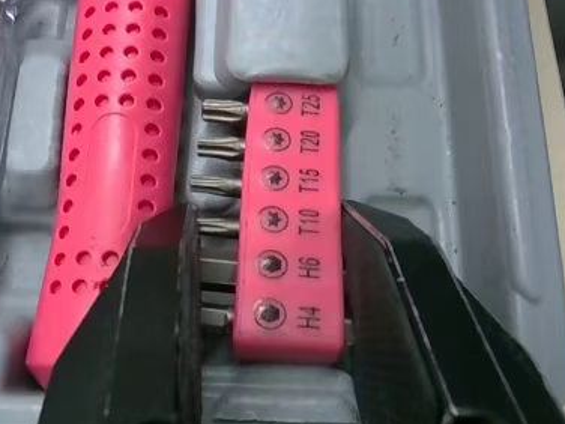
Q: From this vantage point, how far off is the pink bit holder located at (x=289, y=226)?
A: Around 9.6 cm
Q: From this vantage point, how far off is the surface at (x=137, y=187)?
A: Around 9.5 cm
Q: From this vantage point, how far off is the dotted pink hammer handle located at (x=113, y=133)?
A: Around 9.6 cm
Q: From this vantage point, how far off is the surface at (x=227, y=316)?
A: Around 9.3 cm
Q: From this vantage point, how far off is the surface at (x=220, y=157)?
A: Around 10.5 cm
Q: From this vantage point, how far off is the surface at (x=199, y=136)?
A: Around 11.0 cm
